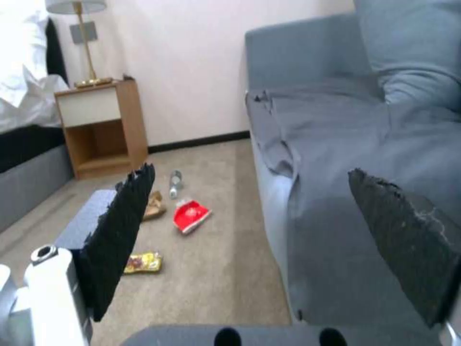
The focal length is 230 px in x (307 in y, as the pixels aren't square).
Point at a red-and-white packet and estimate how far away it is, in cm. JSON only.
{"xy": [191, 213], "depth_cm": 93.7}
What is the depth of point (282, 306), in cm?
58.9
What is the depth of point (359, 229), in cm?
30.4
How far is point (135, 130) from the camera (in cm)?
164.3
